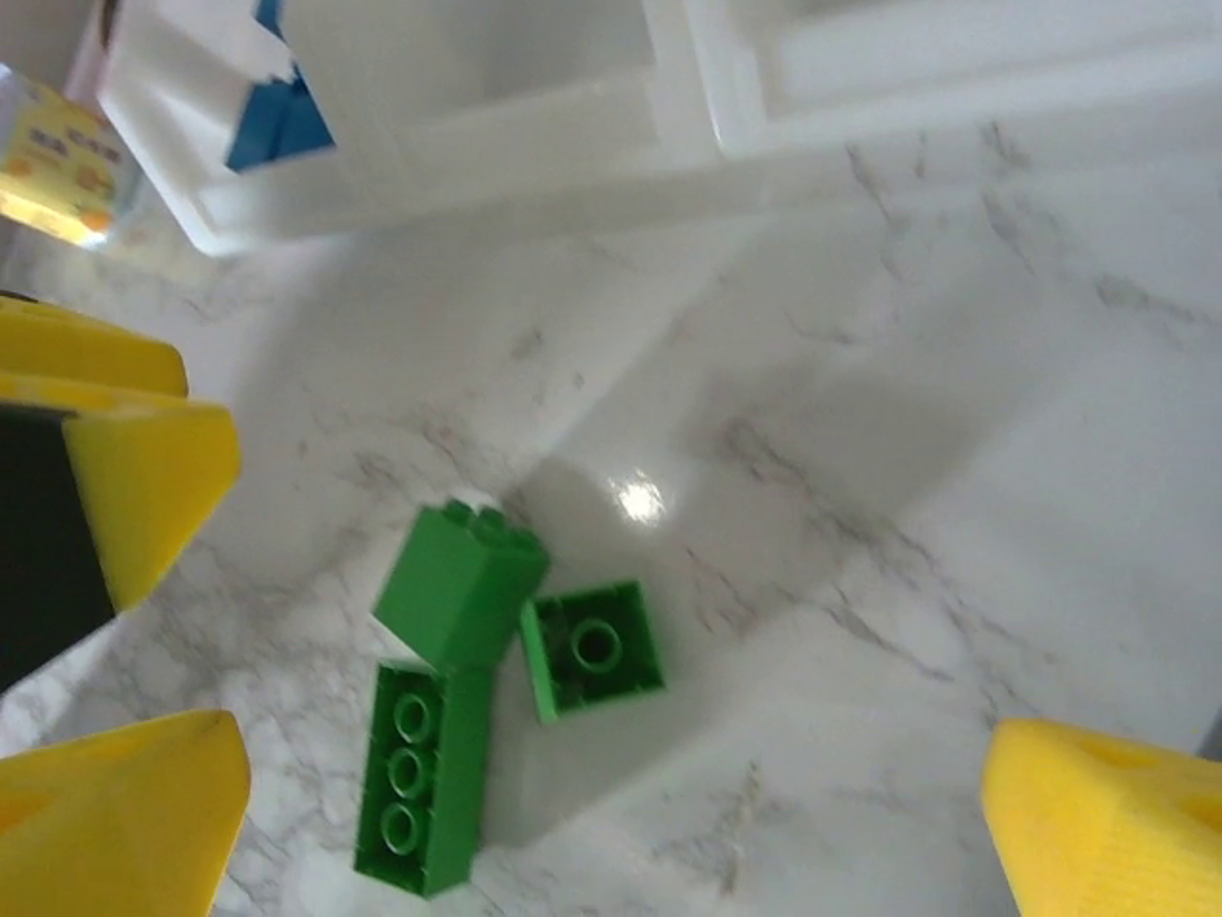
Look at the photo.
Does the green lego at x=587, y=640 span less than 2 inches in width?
yes
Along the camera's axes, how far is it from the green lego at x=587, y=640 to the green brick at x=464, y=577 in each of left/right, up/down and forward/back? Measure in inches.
1.4 left; 0.6 up; 0.3 forward
